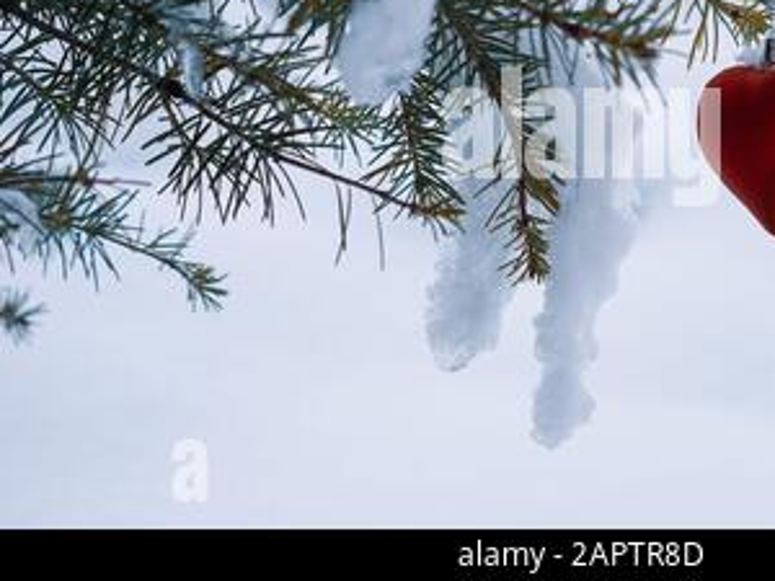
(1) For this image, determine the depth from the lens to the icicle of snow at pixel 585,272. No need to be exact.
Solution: Approx. 737 mm.
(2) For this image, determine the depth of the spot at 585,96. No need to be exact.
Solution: Approx. 702 mm.
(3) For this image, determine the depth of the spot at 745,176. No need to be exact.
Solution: Approx. 747 mm.
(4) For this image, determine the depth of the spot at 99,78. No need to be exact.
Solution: Approx. 692 mm.
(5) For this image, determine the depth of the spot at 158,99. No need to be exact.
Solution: Approx. 710 mm.
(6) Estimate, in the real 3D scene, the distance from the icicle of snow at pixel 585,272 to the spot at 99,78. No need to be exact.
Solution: Approx. 194 mm.
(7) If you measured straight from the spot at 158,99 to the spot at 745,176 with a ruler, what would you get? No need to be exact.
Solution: Approx. 224 mm.
